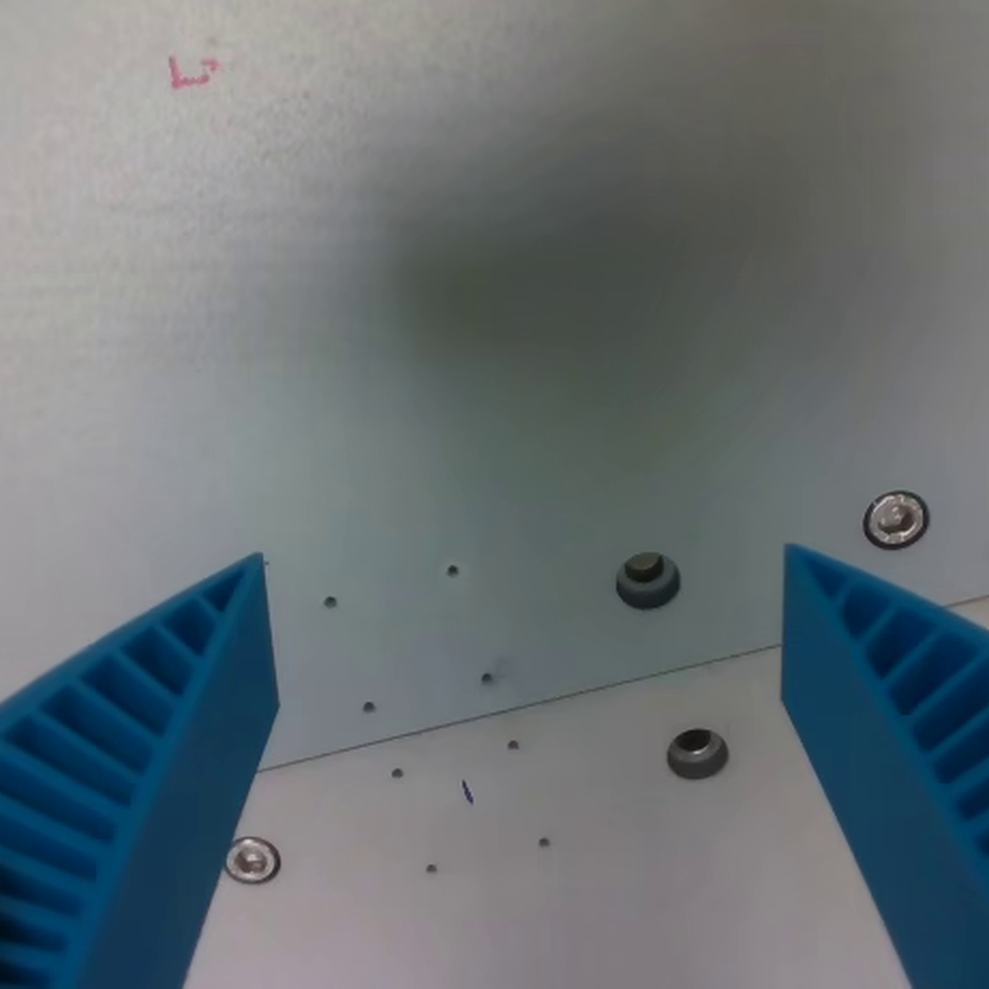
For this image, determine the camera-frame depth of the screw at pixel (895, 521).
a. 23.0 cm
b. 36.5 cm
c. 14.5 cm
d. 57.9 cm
b
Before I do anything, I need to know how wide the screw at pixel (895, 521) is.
1.7 cm
